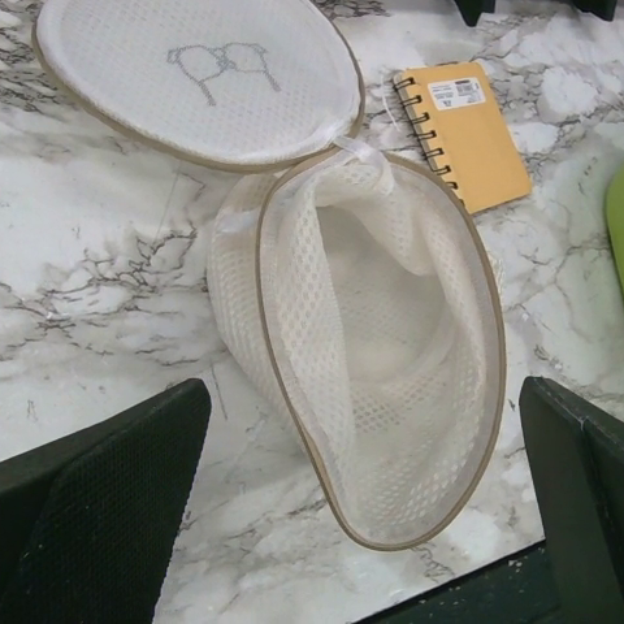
**How far in the gripper's pointing direction does the laundry bag near 350,276 lie beyond the fingertips? Report lengths in centimetres. Leave out the unit.**
15.5

**How far should you strafe to line up with the laundry bag near 350,276? Report lengths in centimetres. Leave out the unit. Use signs: + is right.**
-1.6

**Do you need to move left to be aligned with the orange notepad near 445,91? (Y/N)**
N

